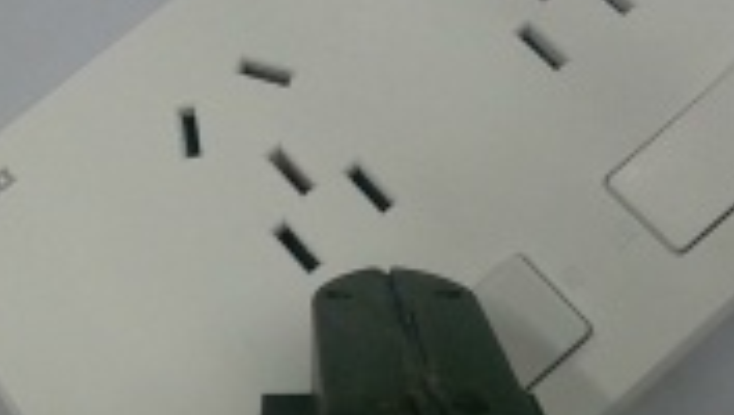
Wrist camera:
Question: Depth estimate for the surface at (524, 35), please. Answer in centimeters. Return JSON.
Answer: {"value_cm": 13.3}

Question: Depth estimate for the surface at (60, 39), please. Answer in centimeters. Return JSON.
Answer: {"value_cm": 16.4}

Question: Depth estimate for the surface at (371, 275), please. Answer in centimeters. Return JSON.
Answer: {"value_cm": 11.7}

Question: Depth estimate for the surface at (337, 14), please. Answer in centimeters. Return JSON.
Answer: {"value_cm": 13.4}

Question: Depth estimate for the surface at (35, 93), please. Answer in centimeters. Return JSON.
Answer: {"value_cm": 16.0}

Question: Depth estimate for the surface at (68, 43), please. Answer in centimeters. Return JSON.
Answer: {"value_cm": 16.4}

